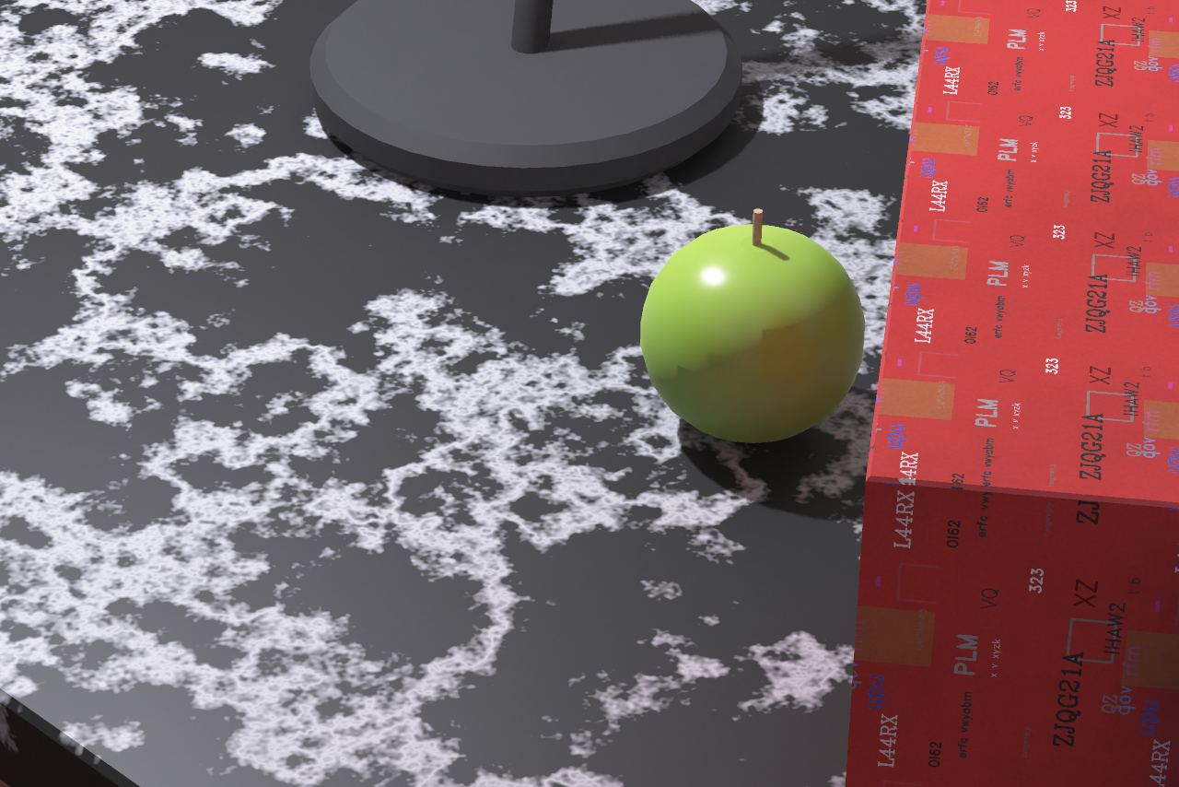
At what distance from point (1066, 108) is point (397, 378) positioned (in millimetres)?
274

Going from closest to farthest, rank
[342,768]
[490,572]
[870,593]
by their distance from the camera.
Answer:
[870,593] < [342,768] < [490,572]

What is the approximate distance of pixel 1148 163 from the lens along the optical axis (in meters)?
0.774

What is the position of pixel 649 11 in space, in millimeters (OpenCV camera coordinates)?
(19, -123, 1163)

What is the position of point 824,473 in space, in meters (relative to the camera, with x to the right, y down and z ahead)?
(0.063, 0.021, 0.973)

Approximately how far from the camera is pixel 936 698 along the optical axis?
697mm

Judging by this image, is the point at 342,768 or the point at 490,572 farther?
the point at 490,572

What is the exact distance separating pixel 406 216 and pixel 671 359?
154 mm

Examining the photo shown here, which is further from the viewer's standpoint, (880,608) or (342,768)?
(342,768)

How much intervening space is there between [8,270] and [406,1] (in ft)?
0.592

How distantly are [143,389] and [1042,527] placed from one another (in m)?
0.392

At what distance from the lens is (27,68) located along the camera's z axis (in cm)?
116.2

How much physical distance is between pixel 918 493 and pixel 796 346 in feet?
0.923

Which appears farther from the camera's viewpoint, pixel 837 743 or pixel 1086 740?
pixel 837 743

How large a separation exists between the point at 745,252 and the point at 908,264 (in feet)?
0.740

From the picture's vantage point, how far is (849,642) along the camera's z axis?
2.984 ft

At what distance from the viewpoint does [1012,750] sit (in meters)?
0.701

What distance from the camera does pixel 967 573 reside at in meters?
0.680

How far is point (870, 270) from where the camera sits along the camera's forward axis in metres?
1.063

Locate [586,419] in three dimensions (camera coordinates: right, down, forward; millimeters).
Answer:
(-1, 7, 994)

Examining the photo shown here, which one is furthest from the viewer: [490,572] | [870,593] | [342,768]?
[490,572]

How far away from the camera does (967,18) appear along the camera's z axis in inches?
32.67

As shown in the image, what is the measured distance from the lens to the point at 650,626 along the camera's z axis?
35.99 inches
